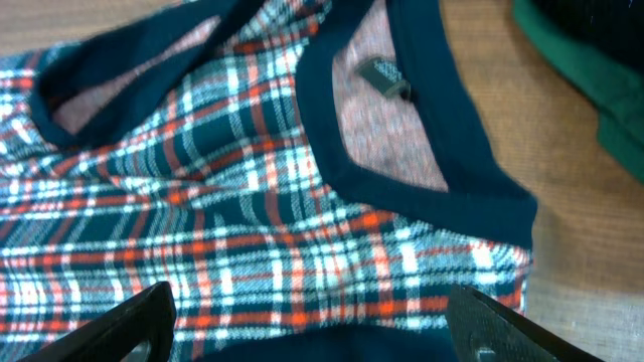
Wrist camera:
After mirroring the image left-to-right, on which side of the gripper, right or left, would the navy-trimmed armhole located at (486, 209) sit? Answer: left
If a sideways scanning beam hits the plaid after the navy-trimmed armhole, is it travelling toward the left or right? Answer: left
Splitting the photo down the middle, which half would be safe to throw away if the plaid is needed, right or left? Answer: right
